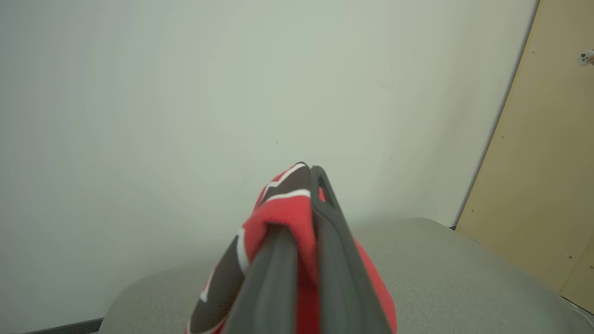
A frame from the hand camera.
The spot at (432, 317) appears at a camera distance of 487 millimetres.
From the lens, the spot at (70, 118) is about 482 millimetres away.
The straight-line distance between the spot at (471, 284) and the spot at (424, 234) is 245 millimetres.
